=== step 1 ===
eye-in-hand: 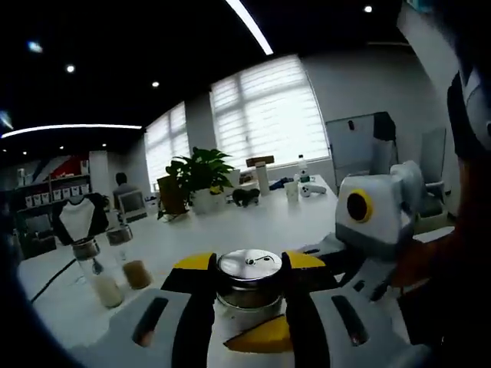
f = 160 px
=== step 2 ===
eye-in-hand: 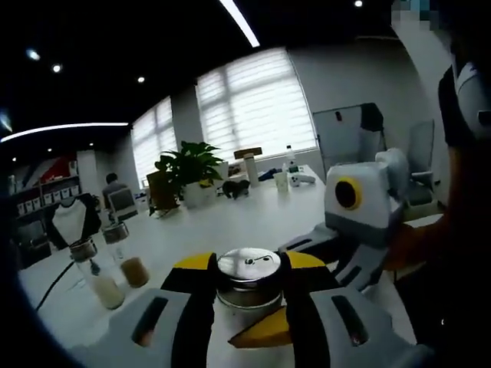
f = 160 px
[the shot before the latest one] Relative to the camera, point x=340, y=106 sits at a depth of one hundred seventy-four centimetres.
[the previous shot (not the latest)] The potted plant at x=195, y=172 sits eighty-two centimetres from the camera.
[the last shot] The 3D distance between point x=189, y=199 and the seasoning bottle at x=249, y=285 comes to eighty-one centimetres.
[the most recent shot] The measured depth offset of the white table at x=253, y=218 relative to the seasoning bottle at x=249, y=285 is forty-one centimetres.
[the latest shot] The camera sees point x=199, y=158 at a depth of eighty centimetres.
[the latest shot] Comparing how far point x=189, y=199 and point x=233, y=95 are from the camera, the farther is point x=233, y=95.
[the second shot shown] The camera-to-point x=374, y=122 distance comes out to one hundred thirty-nine centimetres.
